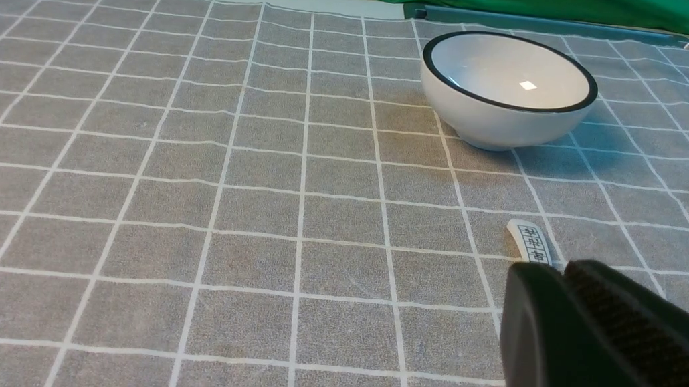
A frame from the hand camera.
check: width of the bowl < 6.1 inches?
yes
